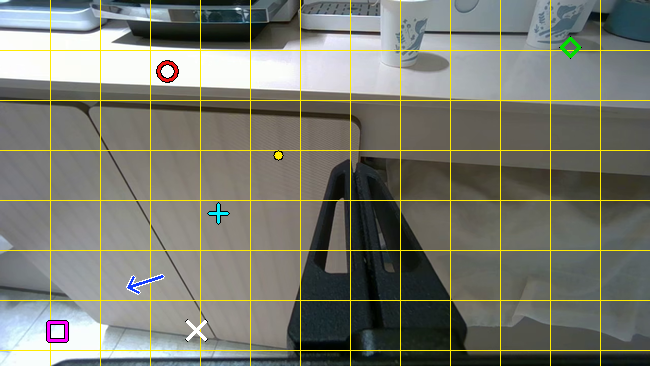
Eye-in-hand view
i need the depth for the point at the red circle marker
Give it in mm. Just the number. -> 483
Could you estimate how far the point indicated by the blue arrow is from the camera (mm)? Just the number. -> 880
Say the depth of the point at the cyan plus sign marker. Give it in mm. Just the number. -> 614
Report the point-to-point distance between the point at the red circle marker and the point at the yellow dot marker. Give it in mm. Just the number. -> 202
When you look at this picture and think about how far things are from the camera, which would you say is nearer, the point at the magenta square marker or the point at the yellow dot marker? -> point at the yellow dot marker
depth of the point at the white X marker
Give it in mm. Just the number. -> 1011
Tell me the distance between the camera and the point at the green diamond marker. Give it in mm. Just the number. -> 536
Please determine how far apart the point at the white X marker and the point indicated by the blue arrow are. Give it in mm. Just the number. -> 254
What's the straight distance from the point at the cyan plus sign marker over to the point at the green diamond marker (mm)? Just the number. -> 664
